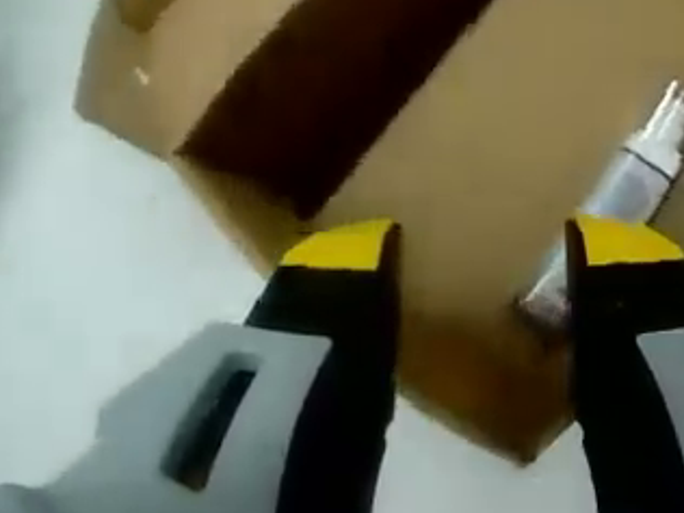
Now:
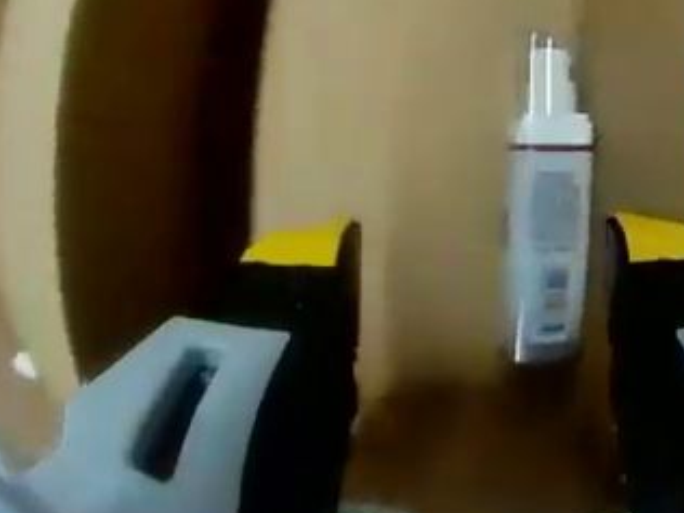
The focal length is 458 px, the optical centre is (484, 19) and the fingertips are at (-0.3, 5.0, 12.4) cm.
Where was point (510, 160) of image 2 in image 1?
[615, 157]
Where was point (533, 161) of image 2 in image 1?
[629, 163]
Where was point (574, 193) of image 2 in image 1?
[642, 201]
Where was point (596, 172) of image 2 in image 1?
[666, 197]
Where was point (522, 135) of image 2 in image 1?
[632, 144]
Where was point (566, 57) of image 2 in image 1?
out of view
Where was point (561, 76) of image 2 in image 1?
[678, 123]
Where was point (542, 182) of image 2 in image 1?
[626, 180]
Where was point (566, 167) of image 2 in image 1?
[647, 181]
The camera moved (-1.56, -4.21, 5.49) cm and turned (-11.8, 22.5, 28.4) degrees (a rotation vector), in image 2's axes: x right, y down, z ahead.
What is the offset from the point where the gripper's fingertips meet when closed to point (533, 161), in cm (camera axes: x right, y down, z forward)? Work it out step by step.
Match in image 1: (629, 163)
Lens distortion: significant, but it mostly cancels in the depth
Without the rotation = (629, 163) rotated by (11.8, -22.5, -28.4) degrees = (473, 25)
Disparity in y = 25 - 161 = -136 px
Pixels from centre = 25 - 19 = 6 px
Depth = (focal length × move down - pixels from centre × move ahead) / disparity = (458 × (-4.21) - 6 × 5.49) / (-136) = (-1928.18 - 32.94) / (-136) = -1961.12 / (-136) = 14.4 cm
Right of the camera = (x - centre x) × depth / focal length = (533 - 484) × 14.4 / 458 = 1.5 cm
Down from the camera = (y - centre y) × depth / focal length = (161 - 19) × 14.4 / 458 = 4.5 cm
Offset = (right, down, depth) - fingertips = (1.5, 4.5, 14.4) - (-0.3, 5.0, 12.4) = (1.8, -0.5, 2.0) cm
Would closing now pinch that exact spot? no
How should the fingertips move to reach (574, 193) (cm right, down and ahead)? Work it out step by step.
Match in image 1: (642, 201)
Lens distortion: significant, but it mostly cancels in the depth
Without the rotation = (642, 201) rotated by (11.8, -22.5, -28.4) degrees = (497, 49)
Disparity in y = 49 - 193 = -144 px
Pixels from centre = 49 - 19 = 30 px
Depth = (focal length × move down - pixels from centre × move ahead) / disparity = (458 × (-4.21) - 30 × 5.49) / (-144) = (-1928.18 - 164.7) / (-144) = -2092.88 / (-144) = 14.5 cm
Right of the camera ≈ 3.1 cm
Down from the camera ≈ 5.9 cm
Offset = (right, down, depth) - fingertips = (3.1, 5.9, 14.5) - (-0.3, 5.0, 12.4) = (3.4, 0.9, 2.1) cm
Would closing now pinch that exact spot? no
